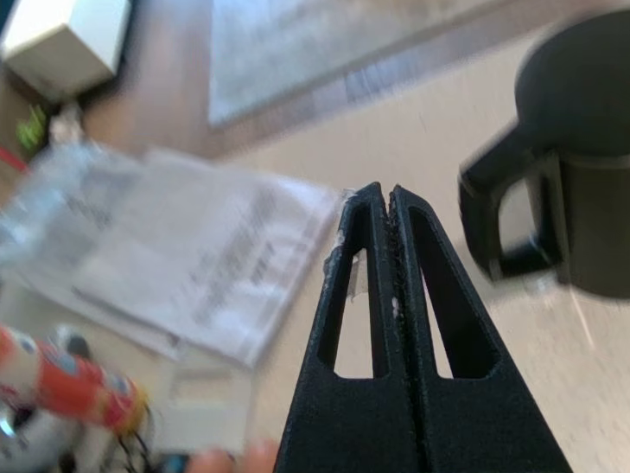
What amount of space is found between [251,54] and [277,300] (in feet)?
6.662

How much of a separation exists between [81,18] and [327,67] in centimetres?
131.2

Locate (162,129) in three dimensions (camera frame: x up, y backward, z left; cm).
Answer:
(47.7, -245.0, 67.3)

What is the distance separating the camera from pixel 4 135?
8.521 feet

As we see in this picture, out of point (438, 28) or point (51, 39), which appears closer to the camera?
point (438, 28)

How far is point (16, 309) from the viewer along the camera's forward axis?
798mm

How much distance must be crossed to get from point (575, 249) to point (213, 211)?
456 mm

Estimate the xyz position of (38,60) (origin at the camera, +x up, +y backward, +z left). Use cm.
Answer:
(83.9, -264.5, 131.9)

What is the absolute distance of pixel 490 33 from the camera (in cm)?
180.6

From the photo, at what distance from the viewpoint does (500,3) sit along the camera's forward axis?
185.6 cm

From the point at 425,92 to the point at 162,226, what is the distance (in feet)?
1.257

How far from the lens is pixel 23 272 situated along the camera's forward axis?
2.539 feet

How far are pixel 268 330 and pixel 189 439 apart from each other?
13.4 centimetres

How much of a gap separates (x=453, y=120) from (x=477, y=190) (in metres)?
0.289

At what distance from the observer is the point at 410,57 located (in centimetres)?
193.9

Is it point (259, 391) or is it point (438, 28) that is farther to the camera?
point (438, 28)

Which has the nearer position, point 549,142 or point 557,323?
point 549,142

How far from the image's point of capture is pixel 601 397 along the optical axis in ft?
1.367

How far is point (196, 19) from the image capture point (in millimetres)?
2797

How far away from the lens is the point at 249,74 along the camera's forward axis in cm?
234.3

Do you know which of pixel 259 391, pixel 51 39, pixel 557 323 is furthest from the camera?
pixel 51 39

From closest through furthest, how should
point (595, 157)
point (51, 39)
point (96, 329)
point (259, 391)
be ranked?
point (595, 157) < point (259, 391) < point (96, 329) < point (51, 39)

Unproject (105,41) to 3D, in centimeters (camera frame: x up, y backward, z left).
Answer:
(96.5, -272.5, 103.1)
